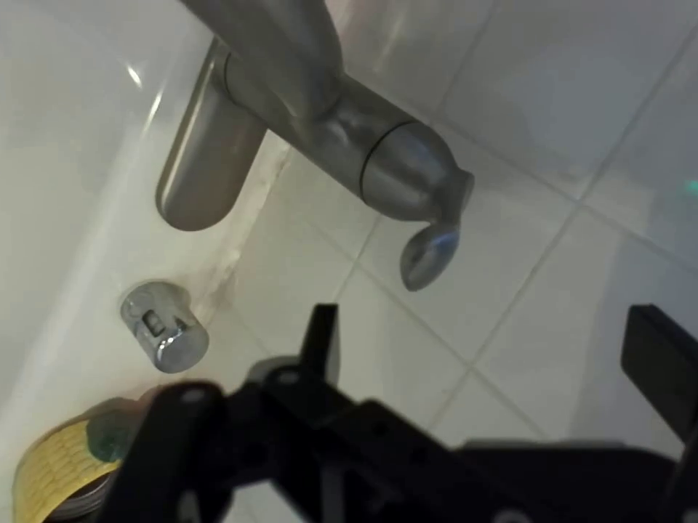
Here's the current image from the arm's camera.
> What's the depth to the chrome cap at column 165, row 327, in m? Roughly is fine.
0.40 m
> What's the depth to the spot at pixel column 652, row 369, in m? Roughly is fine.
0.14 m
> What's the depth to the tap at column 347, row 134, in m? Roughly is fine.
0.27 m
